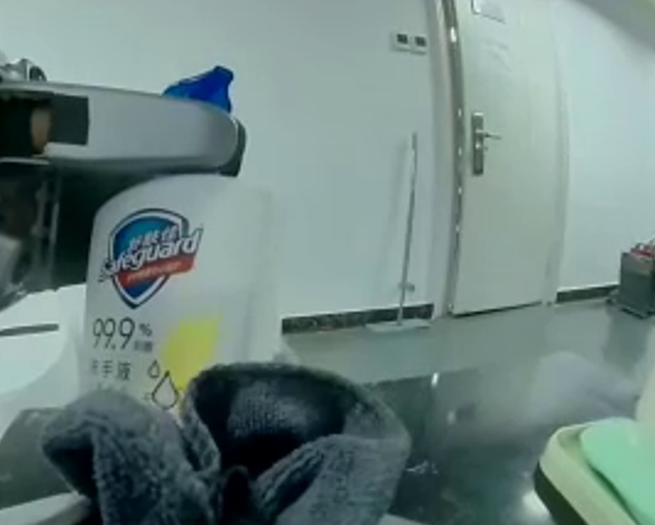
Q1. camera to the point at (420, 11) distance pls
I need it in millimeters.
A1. 1979 mm

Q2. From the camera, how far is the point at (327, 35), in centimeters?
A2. 179.0 cm

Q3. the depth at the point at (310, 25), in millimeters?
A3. 1750 mm

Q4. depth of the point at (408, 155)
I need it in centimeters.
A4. 204.8 cm

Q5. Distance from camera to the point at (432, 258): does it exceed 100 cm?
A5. Yes

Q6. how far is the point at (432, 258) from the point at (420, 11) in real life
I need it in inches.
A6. 53.3 in

